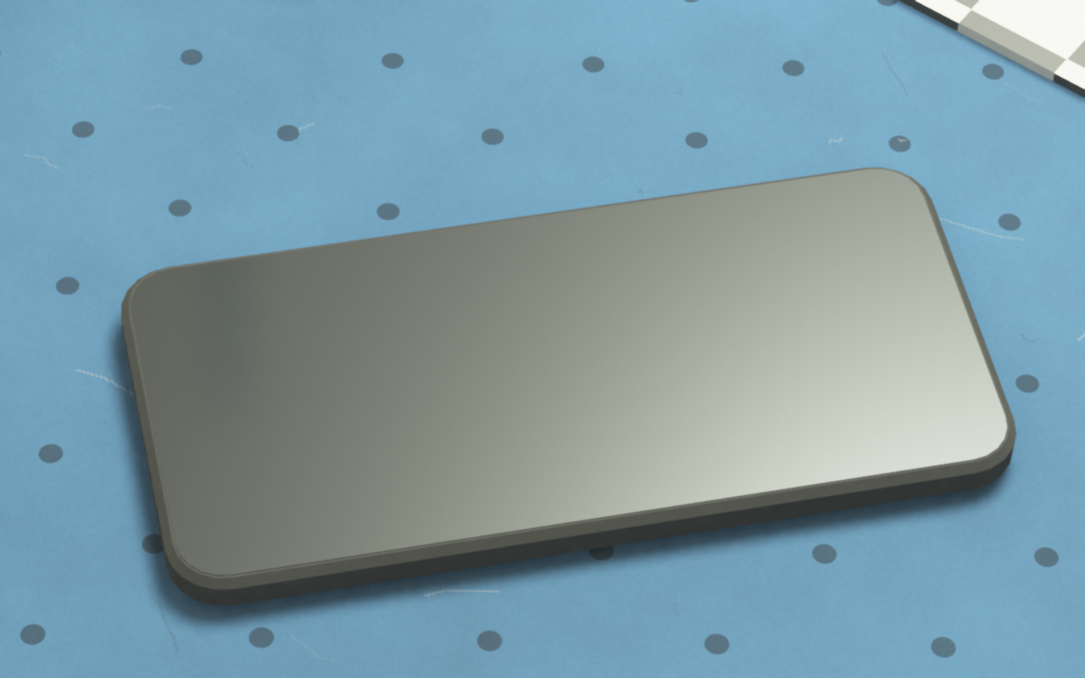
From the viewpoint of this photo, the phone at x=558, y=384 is 70.9 centimetres away.
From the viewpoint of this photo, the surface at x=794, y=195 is 74.2 centimetres away.
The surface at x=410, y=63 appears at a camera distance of 77.3 centimetres.
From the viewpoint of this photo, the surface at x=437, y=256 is 72.9 centimetres away.
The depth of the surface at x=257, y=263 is 72.6 centimetres.
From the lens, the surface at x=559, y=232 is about 73.4 centimetres away.
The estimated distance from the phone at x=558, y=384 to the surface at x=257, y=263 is 6.5 centimetres.
